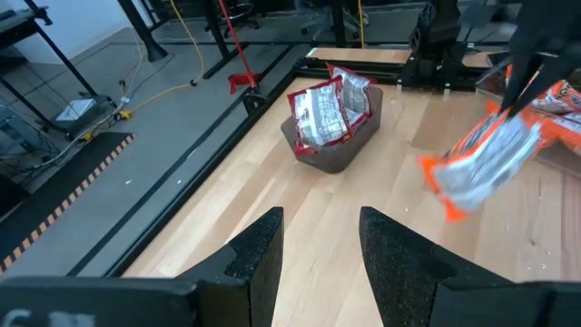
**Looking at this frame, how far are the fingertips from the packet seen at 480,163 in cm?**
I'd put it at 29.5 cm.

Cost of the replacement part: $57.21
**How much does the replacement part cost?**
The replacement part costs $57.21.

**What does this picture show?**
A robot workspace with a light wooden tabletop, a dark bin holding red and silver packets, an orange packet near another dark gripper on the right, and two black gripper jaws in the foreground.

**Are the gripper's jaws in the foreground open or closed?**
The jaws in the foreground are open.

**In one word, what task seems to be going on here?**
Sorting

